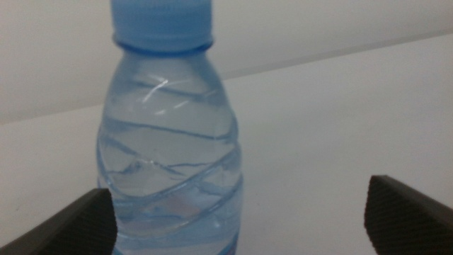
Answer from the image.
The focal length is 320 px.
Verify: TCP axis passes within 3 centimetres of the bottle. No
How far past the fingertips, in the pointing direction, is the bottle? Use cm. ~11.2 centimetres
